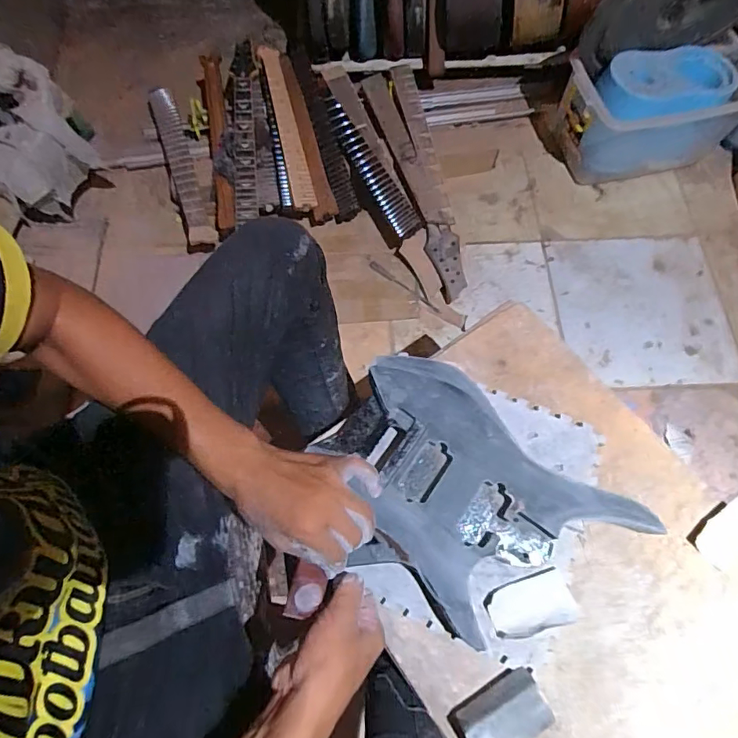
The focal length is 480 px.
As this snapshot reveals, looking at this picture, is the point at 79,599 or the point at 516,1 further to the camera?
the point at 516,1

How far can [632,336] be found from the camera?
1.122 meters

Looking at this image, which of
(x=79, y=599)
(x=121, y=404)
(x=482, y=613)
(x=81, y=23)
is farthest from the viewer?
(x=81, y=23)

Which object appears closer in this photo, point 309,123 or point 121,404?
point 121,404

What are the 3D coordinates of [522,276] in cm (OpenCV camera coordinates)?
(38.0, -23.5, 117.7)

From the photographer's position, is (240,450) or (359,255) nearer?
(240,450)

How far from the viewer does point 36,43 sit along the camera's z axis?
146.9 centimetres

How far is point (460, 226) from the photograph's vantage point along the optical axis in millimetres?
1193

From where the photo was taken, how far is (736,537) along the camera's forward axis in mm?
609

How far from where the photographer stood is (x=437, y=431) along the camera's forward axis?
61.0cm

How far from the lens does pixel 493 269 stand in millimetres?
1188

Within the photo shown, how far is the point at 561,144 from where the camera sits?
1.283m

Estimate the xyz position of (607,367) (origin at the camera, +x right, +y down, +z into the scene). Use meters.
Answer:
(0.548, -0.009, 1.108)

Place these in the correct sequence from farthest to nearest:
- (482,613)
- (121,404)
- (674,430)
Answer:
(674,430) → (482,613) → (121,404)

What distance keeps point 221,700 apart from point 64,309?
0.369 metres

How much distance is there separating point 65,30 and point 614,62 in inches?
63.55

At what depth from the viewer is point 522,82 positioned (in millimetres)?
1401

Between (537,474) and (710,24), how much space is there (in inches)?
46.33

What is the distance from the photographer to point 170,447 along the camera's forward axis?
48.5 centimetres

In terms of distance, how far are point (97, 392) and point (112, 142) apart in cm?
112.0

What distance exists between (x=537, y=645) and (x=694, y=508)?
26.6cm

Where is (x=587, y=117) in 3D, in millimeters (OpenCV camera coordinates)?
(517, -597, 1105)

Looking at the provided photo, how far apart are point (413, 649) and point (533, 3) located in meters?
1.406
